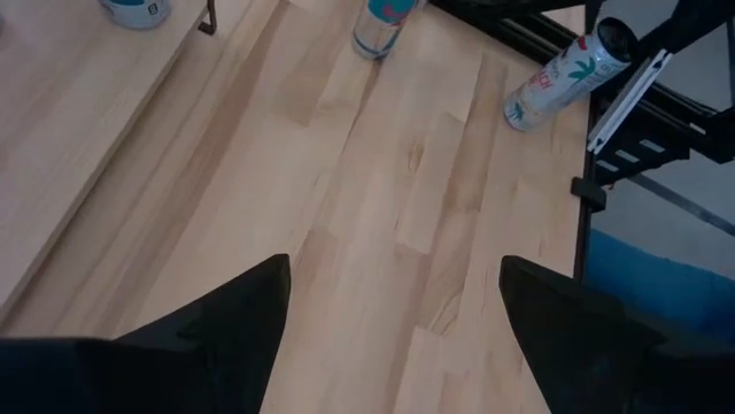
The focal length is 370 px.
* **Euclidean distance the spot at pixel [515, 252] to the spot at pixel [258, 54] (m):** 0.386
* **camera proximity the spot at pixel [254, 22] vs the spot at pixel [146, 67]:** spot at pixel [146, 67]
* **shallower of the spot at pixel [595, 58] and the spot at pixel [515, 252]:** spot at pixel [595, 58]
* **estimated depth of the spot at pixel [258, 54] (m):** 0.424
